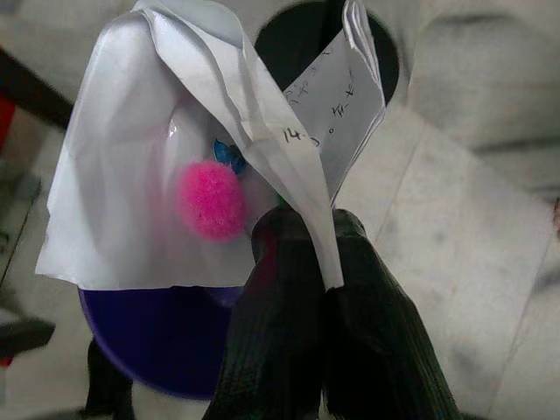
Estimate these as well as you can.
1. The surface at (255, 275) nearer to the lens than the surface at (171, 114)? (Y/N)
Y
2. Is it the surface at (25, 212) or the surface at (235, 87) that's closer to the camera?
the surface at (235, 87)
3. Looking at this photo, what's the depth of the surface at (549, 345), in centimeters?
~59.8cm
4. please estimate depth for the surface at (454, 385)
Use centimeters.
~59.1cm
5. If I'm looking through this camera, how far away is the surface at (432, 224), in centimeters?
~62.4cm
